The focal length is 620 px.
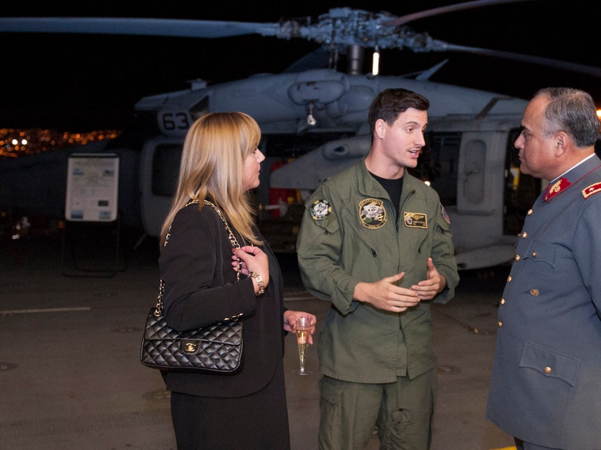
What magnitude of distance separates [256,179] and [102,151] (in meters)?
9.56

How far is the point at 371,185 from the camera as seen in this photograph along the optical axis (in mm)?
2691

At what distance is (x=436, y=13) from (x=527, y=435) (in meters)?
5.71

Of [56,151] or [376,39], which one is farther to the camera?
[56,151]

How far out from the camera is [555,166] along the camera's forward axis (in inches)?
78.9

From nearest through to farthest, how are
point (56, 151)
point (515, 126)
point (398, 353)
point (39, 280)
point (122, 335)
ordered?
point (398, 353) < point (122, 335) < point (515, 126) < point (39, 280) < point (56, 151)

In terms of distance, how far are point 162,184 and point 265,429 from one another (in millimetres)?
7841

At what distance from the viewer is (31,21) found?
716cm

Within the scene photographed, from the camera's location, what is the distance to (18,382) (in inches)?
184

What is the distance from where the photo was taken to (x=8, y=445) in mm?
3617

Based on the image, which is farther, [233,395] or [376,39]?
[376,39]

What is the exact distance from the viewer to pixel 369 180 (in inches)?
106

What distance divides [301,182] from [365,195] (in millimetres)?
5529

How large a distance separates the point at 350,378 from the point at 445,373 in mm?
2588

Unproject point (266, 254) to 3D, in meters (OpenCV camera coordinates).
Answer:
(-0.12, 0.10, 2.17)

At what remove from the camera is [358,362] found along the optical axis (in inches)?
101

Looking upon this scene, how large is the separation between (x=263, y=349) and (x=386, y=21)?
6280 mm

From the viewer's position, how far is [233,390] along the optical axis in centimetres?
196

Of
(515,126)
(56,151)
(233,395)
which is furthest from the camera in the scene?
(56,151)

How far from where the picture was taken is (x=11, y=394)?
4410 mm

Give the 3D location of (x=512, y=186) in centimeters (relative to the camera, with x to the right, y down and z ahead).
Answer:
(264, -48, 766)

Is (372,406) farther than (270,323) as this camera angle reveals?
Yes

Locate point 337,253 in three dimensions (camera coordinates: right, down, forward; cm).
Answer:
(16, 13, 272)
